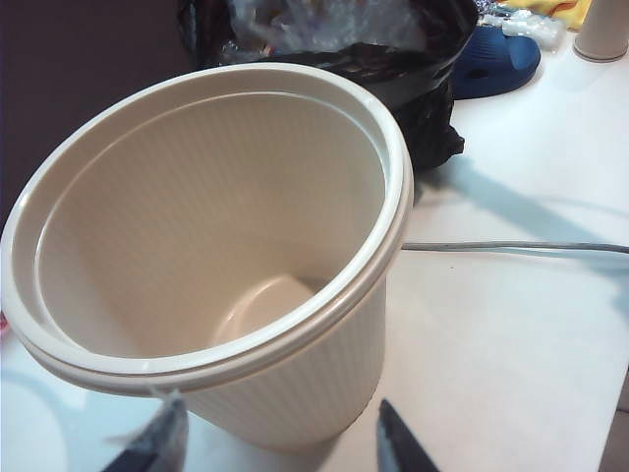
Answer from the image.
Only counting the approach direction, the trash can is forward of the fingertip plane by 11.8 inches.
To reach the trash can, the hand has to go left.
